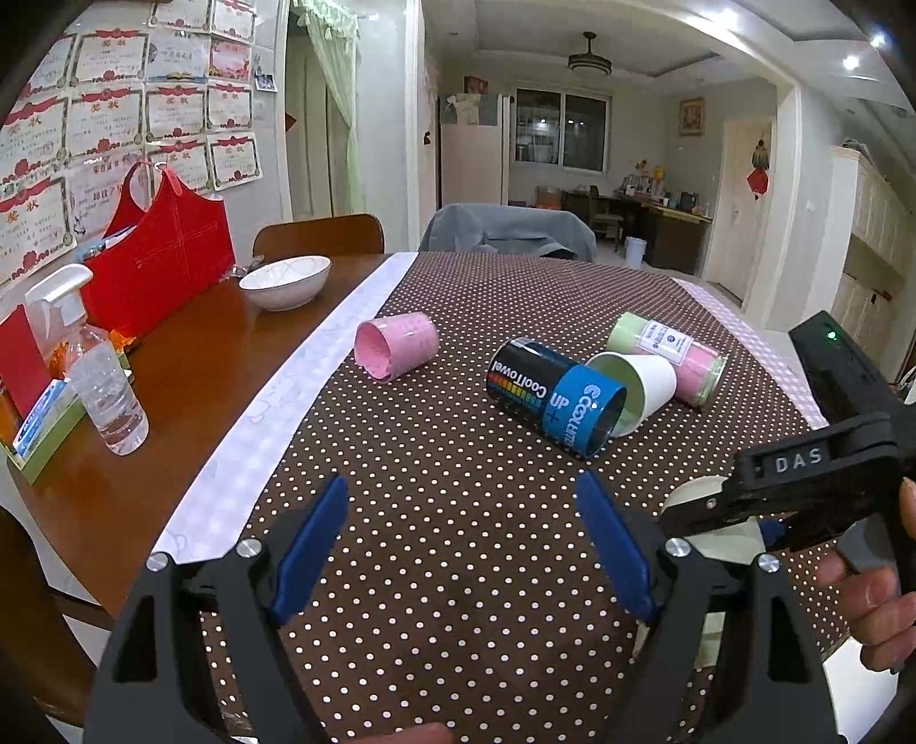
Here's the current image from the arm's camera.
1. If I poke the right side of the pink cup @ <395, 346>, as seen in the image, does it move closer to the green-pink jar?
No
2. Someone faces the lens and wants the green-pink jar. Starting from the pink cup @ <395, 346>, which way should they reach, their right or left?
Left
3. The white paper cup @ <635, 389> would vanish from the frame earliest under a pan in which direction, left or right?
Left
